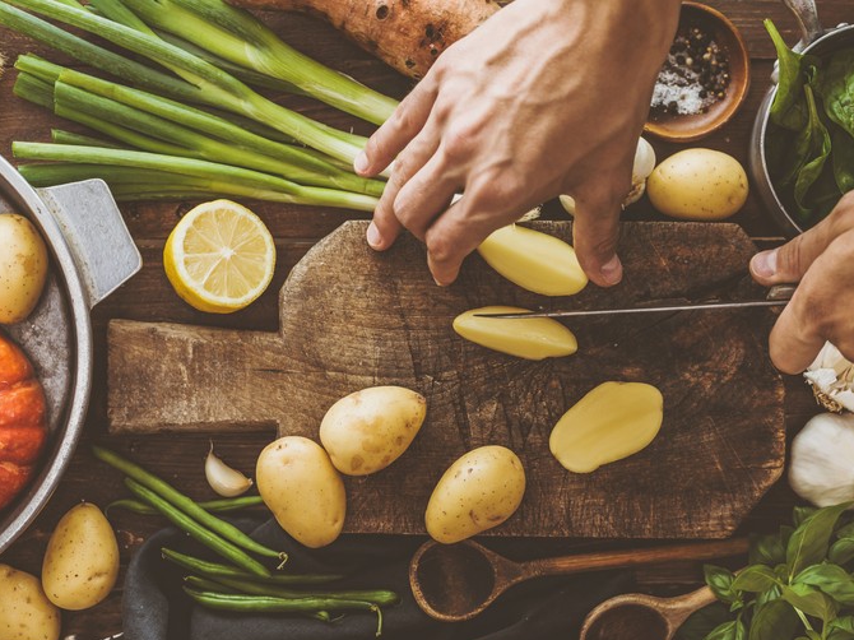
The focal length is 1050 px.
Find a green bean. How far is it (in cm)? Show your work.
Pixel: (186, 505)
Edge pixels: (92, 446), (283, 564)
Span in the image = √((283 − 92)² + (564 − 446)²) = 225 px
True span ≈ 13.0 cm
Depth = focal length × true span / span in the image = 1050 × 13.0 / 225 = 60.7 cm
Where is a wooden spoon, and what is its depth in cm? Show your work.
Pixel: (496, 574)
Edge pixels: (409, 584), (746, 543)
Span in the image = √((746 − 409)² + (584 − 543)²) = 339 px
True span ≈ 19.6 cm
Depth = focal length × true span / span in the image = 1050 × 19.6 / 339 = 60.7 cm
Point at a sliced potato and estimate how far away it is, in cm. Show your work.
Pixel: (516, 334)
Edge pixels: (453, 321), (578, 346)
Span in the image = √((578 − 453)² + (346 − 321)²) = 127 px
True span ≈ 7.0 cm
Depth = focal length × true span / span in the image = 1050 × 7.0 / 127 = 57.9 cm
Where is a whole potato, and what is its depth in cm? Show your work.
Pixel: (80, 559)
Edge pixels: (70, 610), (91, 504)
Span in the image = √((91 − 70)² + (610 − 504)²) = 108 px
True span ≈ 6.2 cm
Depth = focal length × true span / span in the image = 1050 × 6.2 / 108 = 60.3 cm
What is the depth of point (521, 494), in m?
0.582
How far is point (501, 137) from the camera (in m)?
0.481
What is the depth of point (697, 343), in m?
0.594
